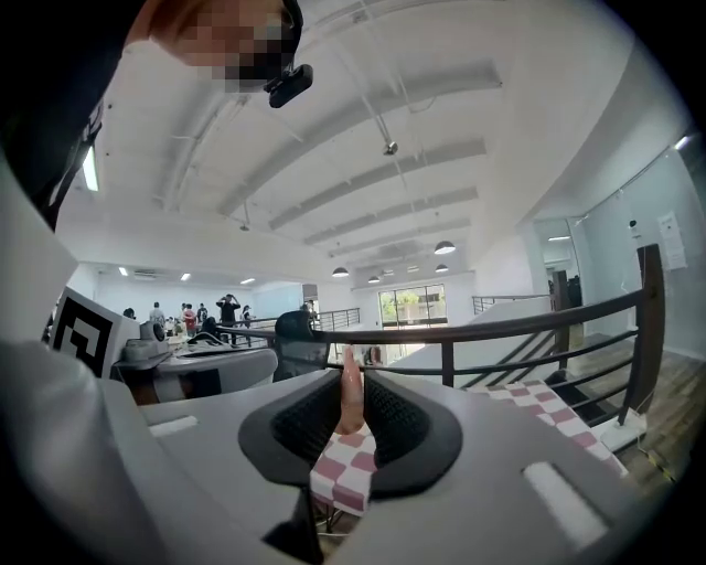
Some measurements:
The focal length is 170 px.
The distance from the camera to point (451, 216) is 427.3 centimetres.
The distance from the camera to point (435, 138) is 210.9 centimetres.
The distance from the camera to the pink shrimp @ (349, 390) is 9.9 centimetres.
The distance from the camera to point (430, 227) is 473.2 centimetres.
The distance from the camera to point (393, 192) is 354.6 centimetres.
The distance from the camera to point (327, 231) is 509.0 centimetres.
